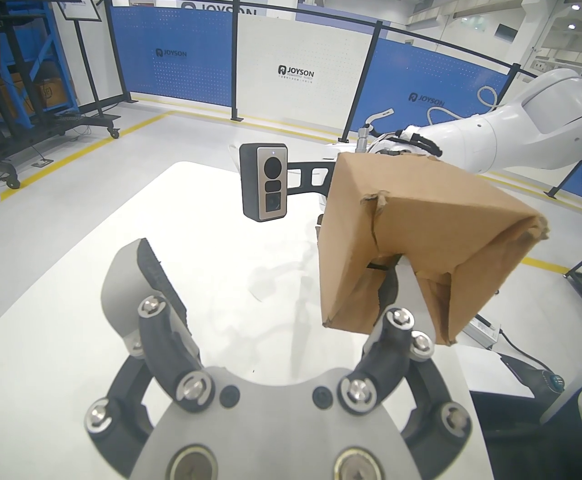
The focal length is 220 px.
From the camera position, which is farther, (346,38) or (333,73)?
(333,73)

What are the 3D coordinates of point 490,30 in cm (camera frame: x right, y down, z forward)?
(339.4, -341.3, 293.3)

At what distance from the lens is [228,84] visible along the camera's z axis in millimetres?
2511

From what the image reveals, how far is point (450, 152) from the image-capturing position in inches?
9.78

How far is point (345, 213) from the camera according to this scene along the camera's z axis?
119 millimetres

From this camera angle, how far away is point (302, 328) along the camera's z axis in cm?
29.3

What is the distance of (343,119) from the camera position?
2548mm

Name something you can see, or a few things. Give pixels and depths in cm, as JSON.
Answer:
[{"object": "carton", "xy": [408, 227], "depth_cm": 10.0}]

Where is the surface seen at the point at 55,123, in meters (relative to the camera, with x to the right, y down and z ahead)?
(-1.882, -1.025, 1.673)

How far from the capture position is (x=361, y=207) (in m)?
0.099

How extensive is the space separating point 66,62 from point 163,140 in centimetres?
126.8

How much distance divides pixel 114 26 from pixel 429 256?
3821mm

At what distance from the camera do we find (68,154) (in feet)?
5.388

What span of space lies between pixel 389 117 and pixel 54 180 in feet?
10.399

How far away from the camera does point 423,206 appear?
0.093m

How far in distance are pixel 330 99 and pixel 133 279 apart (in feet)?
9.678

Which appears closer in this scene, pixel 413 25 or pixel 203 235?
pixel 203 235

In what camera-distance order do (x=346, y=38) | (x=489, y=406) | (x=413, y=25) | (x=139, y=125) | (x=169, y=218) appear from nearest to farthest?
1. (x=169, y=218)
2. (x=489, y=406)
3. (x=346, y=38)
4. (x=139, y=125)
5. (x=413, y=25)
